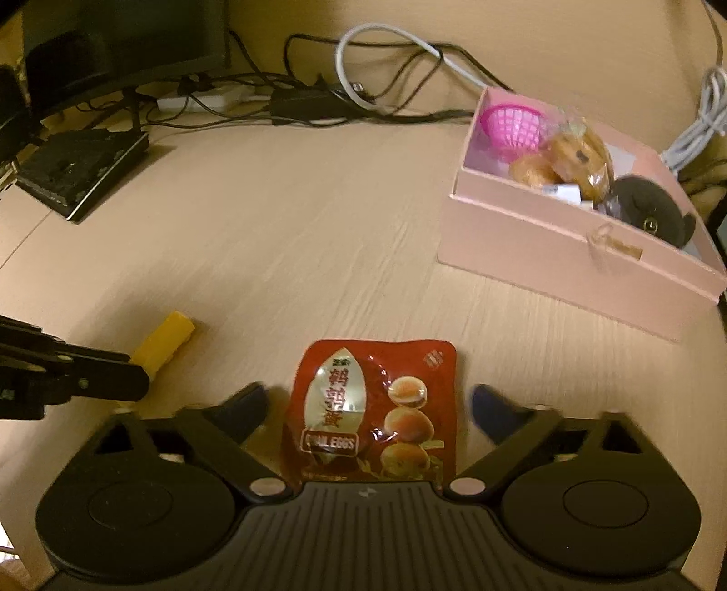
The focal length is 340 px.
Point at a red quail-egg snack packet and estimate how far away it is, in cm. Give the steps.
Location: (372, 411)
Edge pixels: (286, 414), (455, 414)
Size in the image = 455 - 286 = 169 px
Physical size ≈ 7.3 cm
Distance = focal length · physical size / size in the image = 340 · 7.3 / 169 = 14.7 cm
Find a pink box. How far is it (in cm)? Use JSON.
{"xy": [503, 230], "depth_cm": 17.9}
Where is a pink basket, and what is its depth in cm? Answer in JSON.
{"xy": [513, 128], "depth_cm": 25.4}
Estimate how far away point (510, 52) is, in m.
0.26
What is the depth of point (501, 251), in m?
0.19
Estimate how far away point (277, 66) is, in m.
0.36
